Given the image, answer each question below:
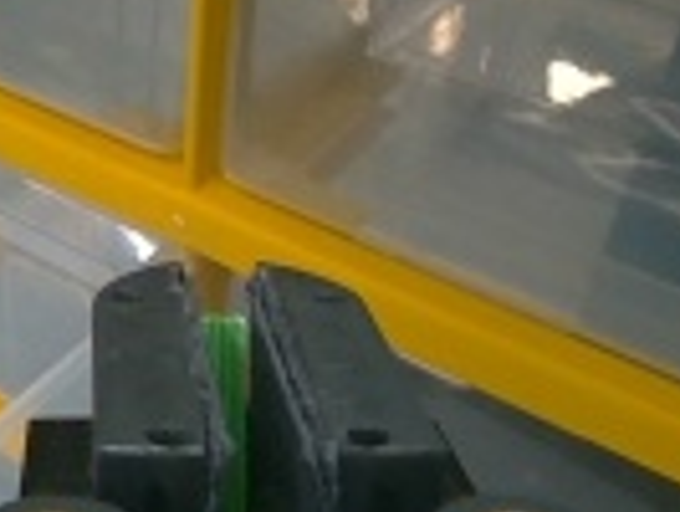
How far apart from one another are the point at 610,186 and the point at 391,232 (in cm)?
3.8

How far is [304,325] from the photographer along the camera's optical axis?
102 mm

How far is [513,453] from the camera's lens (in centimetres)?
19.9

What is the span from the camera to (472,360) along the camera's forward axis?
187 mm

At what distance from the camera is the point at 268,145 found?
0.635 ft

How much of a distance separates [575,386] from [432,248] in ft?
0.102

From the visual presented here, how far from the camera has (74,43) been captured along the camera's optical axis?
8.04 inches

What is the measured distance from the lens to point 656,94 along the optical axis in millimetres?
158

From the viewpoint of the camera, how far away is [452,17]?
0.166 m

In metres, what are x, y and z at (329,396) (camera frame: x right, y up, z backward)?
(-0.001, -0.011, -0.087)

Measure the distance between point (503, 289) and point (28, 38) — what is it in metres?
0.101

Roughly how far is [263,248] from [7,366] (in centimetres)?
10.5

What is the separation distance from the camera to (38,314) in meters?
0.251

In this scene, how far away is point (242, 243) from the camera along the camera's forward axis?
0.653 ft

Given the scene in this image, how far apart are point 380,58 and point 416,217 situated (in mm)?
27

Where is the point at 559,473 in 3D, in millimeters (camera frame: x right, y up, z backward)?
(36, -37, -197)

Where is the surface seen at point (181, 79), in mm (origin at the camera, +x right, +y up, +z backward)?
(-28, 31, -195)
